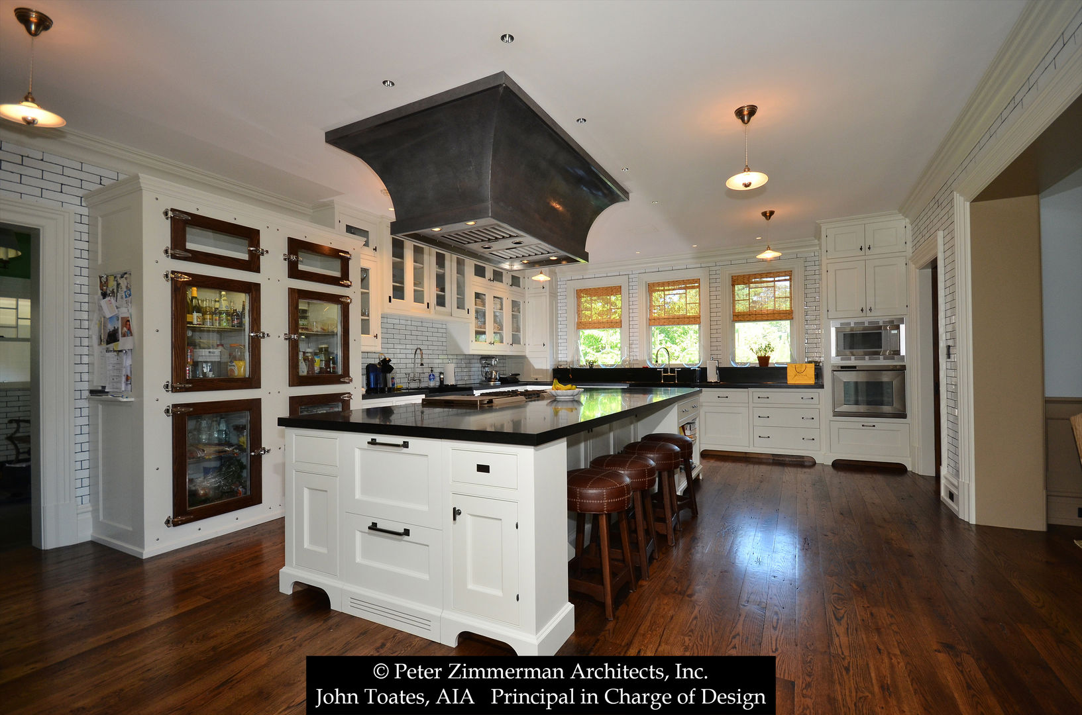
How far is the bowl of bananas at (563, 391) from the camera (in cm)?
385.0
